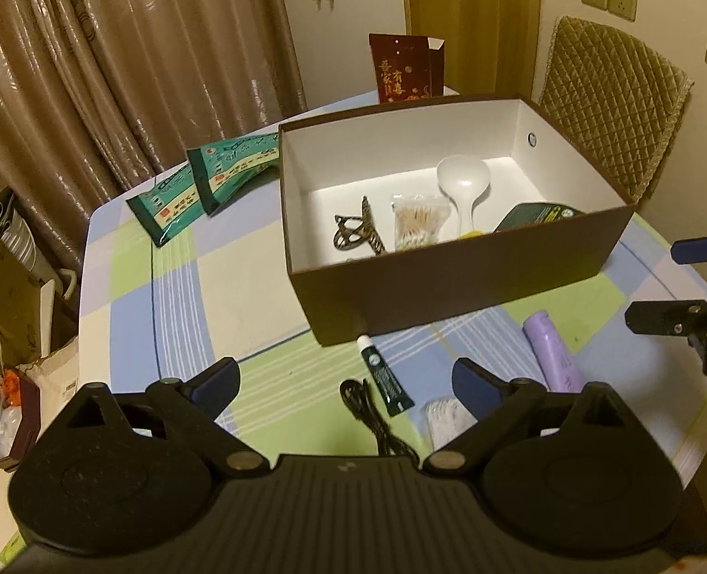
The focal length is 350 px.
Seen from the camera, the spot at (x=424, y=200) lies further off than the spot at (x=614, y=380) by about 5.7 inches.
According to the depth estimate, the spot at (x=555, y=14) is 24.9 inches from the camera.
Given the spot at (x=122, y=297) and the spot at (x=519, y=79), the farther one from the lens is the spot at (x=519, y=79).
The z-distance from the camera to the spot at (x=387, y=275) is 10.3 inches.
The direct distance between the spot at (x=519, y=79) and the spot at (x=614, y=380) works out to 37.9 inches.
